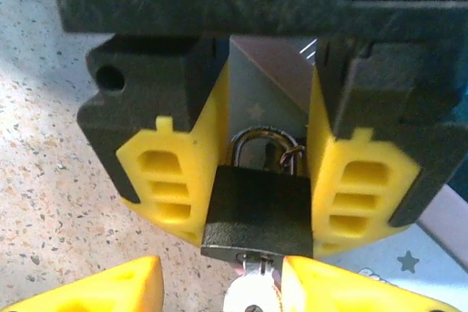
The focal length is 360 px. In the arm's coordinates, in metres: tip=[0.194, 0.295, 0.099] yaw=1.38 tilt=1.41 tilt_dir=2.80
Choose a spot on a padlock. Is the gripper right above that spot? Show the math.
Padlock: pixel (257, 212)
Spot straight below the gripper: (222, 274)
Offset right in the image ≈ 0.003 m
Offset up in the image ≈ 0.016 m
Image right, in the arm's axes = (cos(yaw), sin(yaw)) = (cos(1.38), sin(1.38)) = (0.190, 0.982)
Image up, in the arm's axes = (-sin(yaw), cos(yaw)) = (-0.982, 0.190)
Move = offset right × image right + offset up × image up = 0.003 × (0.190, 0.982) + 0.016 × (-0.982, 0.190) = (-0.015, 0.006) m
Goal = tip + move = (0.194, 0.295) + (-0.015, 0.006) = (0.179, 0.301) m
Length of the move = √((-0.015)² + 0.006²) = 0.016 m
Lined up (within 0.02 m)? 0.016 < 0.02, so yes
